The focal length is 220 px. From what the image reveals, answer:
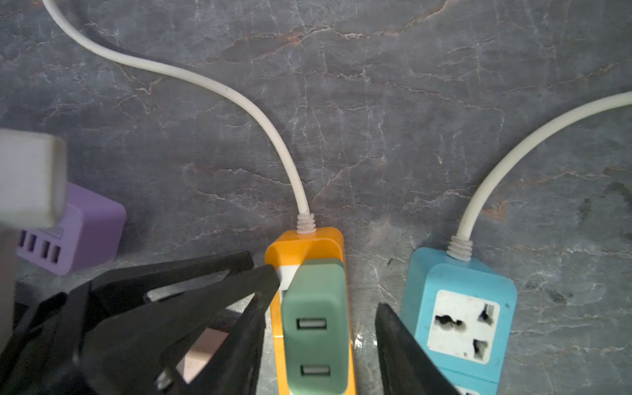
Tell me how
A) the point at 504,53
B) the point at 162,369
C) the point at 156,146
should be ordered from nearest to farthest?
the point at 162,369
the point at 504,53
the point at 156,146

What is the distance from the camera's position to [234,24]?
0.558ft

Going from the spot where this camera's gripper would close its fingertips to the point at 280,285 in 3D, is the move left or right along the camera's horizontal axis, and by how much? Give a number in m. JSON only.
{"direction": "left", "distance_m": 0.023}

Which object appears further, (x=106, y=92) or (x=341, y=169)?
(x=106, y=92)

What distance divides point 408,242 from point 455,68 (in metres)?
0.116

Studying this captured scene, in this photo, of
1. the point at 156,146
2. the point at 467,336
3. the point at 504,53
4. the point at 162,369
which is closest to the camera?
the point at 162,369

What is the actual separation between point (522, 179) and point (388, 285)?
0.366 feet

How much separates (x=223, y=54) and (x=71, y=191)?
0.158 meters

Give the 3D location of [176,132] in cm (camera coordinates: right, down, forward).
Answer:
(-11.5, -4.4, 17.8)

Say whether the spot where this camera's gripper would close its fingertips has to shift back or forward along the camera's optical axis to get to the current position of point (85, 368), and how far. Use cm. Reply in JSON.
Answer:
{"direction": "back", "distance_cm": 2.3}

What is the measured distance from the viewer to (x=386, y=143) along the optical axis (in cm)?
15.8

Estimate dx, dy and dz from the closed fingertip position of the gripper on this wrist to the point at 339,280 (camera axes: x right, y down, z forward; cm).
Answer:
(1.0, -1.1, 0.9)

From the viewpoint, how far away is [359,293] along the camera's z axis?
16.3 centimetres

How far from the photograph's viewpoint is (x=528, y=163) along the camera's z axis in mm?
147

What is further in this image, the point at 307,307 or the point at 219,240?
the point at 219,240

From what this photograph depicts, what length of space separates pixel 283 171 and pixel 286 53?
0.268ft

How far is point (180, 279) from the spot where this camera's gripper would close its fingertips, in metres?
0.089

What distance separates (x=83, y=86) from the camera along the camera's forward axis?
18.9 centimetres

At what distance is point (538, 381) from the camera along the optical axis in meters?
0.149

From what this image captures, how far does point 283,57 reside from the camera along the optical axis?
6.53 inches

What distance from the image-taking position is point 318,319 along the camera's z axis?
0.296ft

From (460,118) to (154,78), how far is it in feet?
0.774

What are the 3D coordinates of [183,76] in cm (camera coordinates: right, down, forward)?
(-10.5, -8.2, 17.2)

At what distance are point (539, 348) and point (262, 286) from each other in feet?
0.613

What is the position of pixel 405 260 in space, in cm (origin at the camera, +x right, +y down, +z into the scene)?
(6.1, 4.7, 15.8)

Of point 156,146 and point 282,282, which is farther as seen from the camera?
point 156,146

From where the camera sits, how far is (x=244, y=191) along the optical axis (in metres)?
0.172
